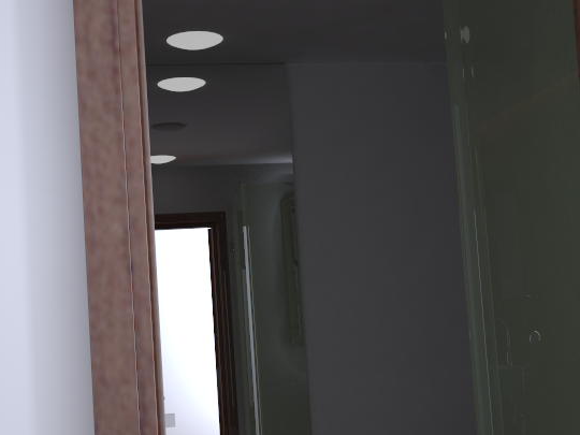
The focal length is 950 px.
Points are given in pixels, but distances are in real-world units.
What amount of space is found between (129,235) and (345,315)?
2.87 meters

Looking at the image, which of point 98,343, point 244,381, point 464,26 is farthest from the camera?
point 244,381

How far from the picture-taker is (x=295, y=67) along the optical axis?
4140mm

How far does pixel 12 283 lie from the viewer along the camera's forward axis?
1257 mm

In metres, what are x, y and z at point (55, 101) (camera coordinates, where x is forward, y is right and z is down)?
(1.30, -0.32, -0.16)

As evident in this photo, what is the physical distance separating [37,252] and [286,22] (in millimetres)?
2450

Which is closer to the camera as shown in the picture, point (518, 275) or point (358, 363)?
point (518, 275)

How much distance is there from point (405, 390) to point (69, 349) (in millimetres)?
2961

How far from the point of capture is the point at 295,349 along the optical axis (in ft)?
13.0

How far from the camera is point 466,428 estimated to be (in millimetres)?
4093

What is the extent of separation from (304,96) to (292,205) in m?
0.49

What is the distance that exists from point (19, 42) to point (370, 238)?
2923 mm

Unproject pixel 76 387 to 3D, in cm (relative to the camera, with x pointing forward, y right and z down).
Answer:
(126, -28, 23)

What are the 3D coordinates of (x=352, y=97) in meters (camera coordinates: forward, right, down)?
(4.18, 0.27, -0.52)

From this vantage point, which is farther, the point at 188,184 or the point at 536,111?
the point at 188,184

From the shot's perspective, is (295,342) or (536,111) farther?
(295,342)

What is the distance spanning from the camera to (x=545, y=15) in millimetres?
1906

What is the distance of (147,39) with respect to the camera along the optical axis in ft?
12.0

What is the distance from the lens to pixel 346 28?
370 centimetres

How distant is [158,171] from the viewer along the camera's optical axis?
395 centimetres

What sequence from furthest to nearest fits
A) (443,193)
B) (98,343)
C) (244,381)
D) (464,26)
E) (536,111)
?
(443,193) > (244,381) > (464,26) > (536,111) > (98,343)

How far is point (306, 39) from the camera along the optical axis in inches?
150

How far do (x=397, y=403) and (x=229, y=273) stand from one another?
91cm
